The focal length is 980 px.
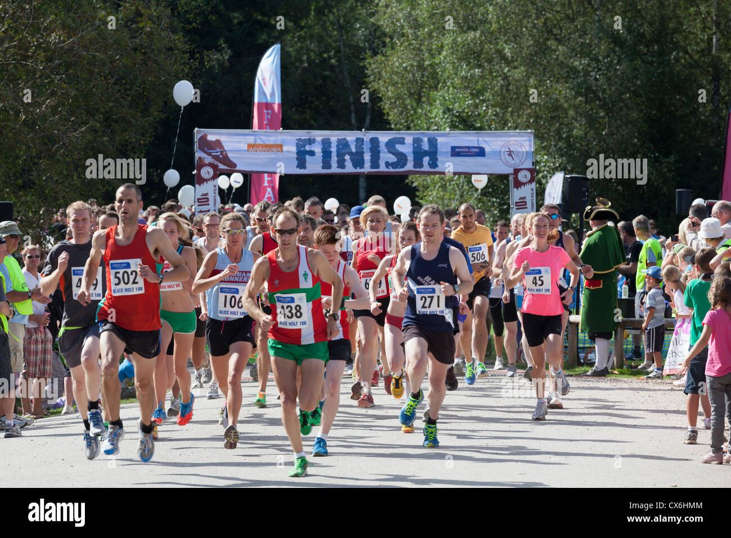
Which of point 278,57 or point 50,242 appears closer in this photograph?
point 50,242

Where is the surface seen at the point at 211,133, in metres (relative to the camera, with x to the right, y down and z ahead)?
(-2.94, -2.58, 18.64)

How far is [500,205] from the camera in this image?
36.1 m

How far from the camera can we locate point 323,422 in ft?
26.2

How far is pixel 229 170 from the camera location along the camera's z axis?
18.7 m

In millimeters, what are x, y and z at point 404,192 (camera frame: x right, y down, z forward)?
(1760, -3507, 44719)

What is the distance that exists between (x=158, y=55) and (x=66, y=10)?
353 centimetres

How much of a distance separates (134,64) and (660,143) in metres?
17.1

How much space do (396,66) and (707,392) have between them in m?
34.0

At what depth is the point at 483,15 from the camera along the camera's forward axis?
114 ft

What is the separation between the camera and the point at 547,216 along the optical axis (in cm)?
995

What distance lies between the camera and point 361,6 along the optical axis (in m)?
47.5

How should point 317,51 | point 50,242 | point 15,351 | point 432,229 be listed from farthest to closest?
point 317,51, point 50,242, point 15,351, point 432,229

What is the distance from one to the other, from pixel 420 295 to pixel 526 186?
450 inches

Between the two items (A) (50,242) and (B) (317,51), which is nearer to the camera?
(A) (50,242)

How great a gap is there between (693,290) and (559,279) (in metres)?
1.76

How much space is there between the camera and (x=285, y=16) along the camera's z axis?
4306cm

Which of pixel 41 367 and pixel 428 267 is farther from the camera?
pixel 41 367

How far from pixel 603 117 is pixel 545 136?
2.04 metres

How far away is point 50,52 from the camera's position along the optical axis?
18734mm

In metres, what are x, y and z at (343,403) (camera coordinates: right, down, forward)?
(-0.25, 1.52, 11.09)

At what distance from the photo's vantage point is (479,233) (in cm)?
1271
